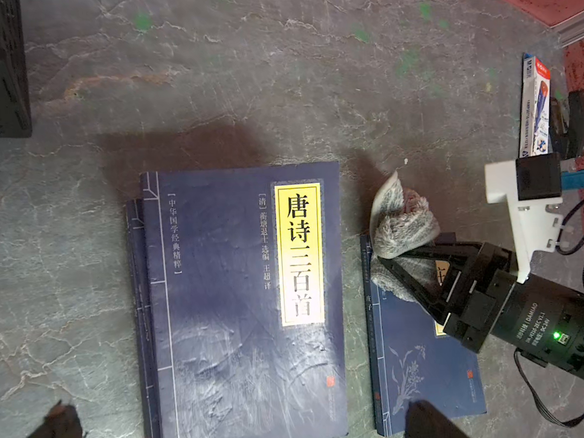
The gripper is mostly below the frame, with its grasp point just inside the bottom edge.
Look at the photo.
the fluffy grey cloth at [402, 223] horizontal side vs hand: Right.
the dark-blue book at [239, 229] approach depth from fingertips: 5.3 inches.
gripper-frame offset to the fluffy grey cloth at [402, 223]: 5.7 inches to the right, 1.7 inches down, 8.3 inches forward.
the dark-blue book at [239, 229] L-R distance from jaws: 0.1 inches to the left.
